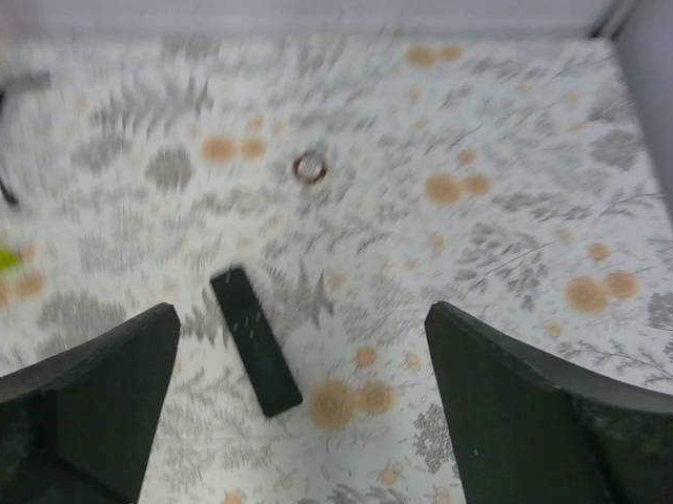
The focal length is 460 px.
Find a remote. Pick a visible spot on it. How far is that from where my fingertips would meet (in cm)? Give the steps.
Where the fingertips would meet: at (301, 313), depth ≈ 14.9 cm
Remote: at (267, 368), depth ≈ 42.4 cm
Ahead = object depth - fingertip depth = 42.4 - 14.9 = 27.5 cm
Right of the fingertips ≈ -3.3 cm
Down from the fingertips ≈ 8.5 cm
Total distance = sqrt(ahead^2 + right^2 + down^2) = sqrt(27.5^2 + (-3.3)^2 + 8.5^2) = 29.0 cm
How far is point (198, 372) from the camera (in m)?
0.433
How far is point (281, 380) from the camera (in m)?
0.419
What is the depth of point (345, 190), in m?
0.511
